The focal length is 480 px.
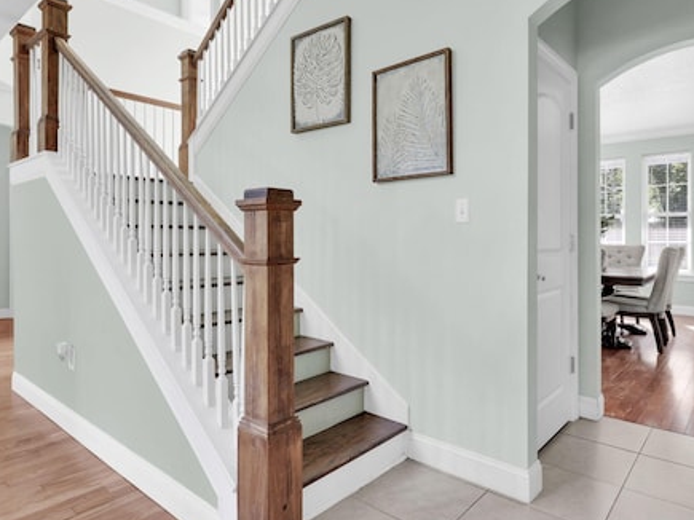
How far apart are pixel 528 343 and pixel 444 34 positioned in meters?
1.47

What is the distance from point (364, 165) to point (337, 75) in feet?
1.79

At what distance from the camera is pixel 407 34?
2399mm

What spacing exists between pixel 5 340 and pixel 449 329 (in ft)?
16.4

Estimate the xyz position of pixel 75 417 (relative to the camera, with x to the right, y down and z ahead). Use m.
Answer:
(-1.51, 0.87, 2.66)

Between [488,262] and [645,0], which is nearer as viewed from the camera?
[488,262]

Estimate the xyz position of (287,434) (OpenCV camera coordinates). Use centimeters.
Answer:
(-20, 57, 161)

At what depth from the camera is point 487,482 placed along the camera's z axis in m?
2.21

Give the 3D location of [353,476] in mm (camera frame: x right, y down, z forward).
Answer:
(25, 942, 2154)

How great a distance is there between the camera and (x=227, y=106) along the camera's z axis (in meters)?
3.34

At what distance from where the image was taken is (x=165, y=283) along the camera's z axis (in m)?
2.10

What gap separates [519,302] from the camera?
6.89 feet

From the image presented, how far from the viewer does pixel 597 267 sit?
3028 mm

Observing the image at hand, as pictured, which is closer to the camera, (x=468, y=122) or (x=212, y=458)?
(x=212, y=458)

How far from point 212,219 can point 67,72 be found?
1903 millimetres

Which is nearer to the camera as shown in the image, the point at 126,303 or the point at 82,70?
the point at 126,303

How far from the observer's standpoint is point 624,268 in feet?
19.7

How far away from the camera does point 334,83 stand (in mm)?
2680

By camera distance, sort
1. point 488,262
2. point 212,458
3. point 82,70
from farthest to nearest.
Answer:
point 82,70
point 488,262
point 212,458

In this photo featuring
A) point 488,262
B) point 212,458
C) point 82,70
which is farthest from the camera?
point 82,70

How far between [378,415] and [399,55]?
1.87m

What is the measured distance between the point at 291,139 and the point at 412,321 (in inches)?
52.7

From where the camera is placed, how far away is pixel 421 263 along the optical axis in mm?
2402
